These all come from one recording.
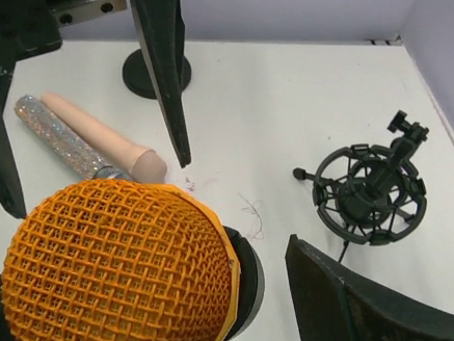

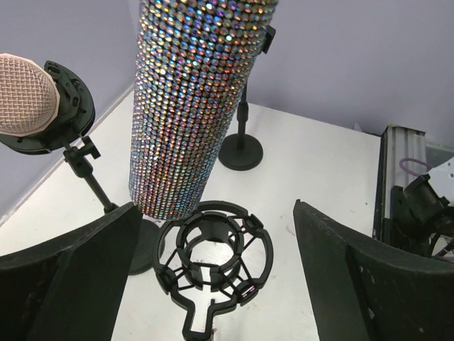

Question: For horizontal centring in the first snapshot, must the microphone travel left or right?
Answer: Right

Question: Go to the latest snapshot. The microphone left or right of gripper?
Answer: Left

